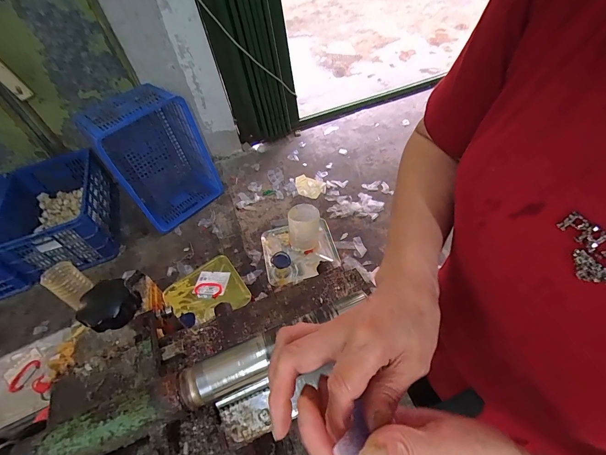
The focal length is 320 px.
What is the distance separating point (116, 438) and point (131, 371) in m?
0.077

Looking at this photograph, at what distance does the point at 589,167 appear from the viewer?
162mm

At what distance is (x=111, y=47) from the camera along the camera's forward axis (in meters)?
1.418

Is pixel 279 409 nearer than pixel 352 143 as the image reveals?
Yes

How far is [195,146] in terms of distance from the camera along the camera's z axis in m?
1.711

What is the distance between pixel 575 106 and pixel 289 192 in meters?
1.668

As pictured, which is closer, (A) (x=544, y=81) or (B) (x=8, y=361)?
(A) (x=544, y=81)

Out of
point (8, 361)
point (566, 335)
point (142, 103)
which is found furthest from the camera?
point (142, 103)

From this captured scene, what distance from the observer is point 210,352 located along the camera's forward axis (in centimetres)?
32.3

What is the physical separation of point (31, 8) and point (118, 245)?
103.4cm

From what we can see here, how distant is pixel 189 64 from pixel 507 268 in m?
1.824

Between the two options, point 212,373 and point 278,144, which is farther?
point 278,144

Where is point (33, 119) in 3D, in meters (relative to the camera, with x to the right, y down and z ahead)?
(-1.292, -0.517, 1.513)

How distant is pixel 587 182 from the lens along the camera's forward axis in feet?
0.536

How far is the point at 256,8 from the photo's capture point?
2.128 meters

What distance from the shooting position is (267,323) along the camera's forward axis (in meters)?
0.335

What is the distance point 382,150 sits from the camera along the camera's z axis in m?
2.039

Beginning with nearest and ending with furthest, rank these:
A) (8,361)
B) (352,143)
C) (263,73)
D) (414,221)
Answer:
(414,221)
(8,361)
(263,73)
(352,143)

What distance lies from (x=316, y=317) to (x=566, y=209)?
7.70 inches

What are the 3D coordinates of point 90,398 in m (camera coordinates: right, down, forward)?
(-0.206, 0.166, 0.306)

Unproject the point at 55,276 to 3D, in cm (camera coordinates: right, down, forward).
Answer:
(-74.2, 14.8, 94.8)

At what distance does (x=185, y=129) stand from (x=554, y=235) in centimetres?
167.4

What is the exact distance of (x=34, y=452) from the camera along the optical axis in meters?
0.242
